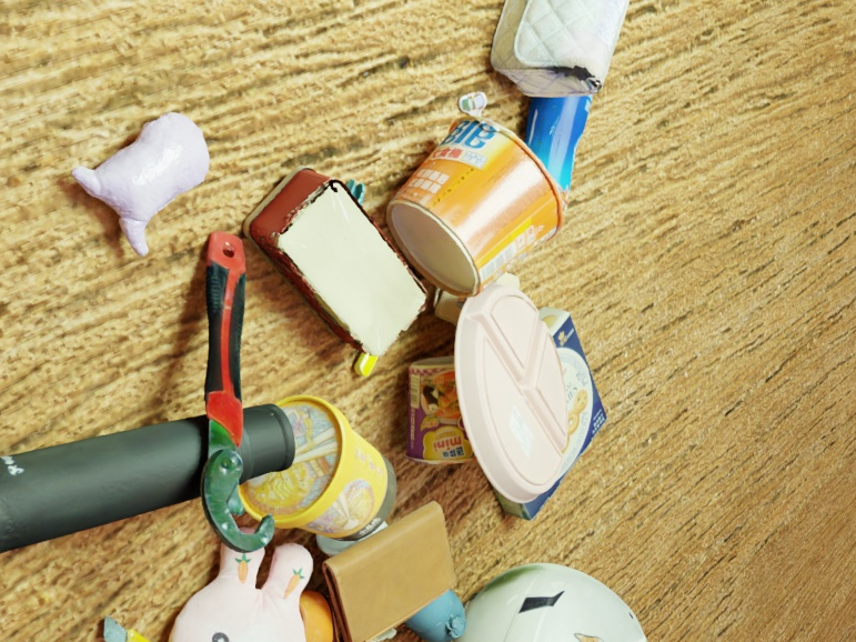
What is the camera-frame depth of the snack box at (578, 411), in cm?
119.9
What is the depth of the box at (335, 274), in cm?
90.7
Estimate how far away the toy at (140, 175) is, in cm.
78.2
